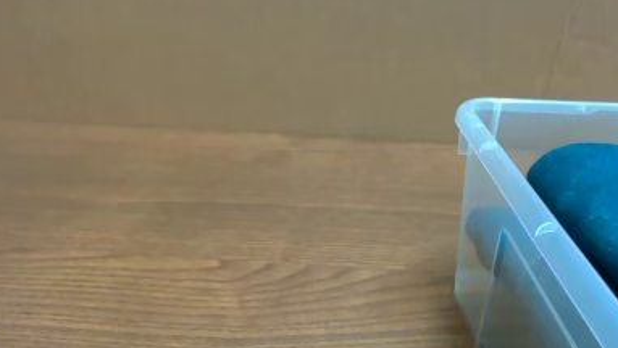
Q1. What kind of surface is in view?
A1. It is a brown surface with a wood grain pattern.

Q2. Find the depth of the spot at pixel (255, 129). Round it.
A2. 0.63 m

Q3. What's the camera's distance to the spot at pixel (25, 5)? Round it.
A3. 0.58 m

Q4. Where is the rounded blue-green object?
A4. In the plastic container.

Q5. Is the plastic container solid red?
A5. No, it's clear.

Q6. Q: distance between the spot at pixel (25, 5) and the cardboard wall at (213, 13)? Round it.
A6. 0.20 m

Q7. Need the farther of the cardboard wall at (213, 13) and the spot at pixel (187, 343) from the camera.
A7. the cardboard wall at (213, 13)

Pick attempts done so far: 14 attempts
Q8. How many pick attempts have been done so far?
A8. 14 attempts

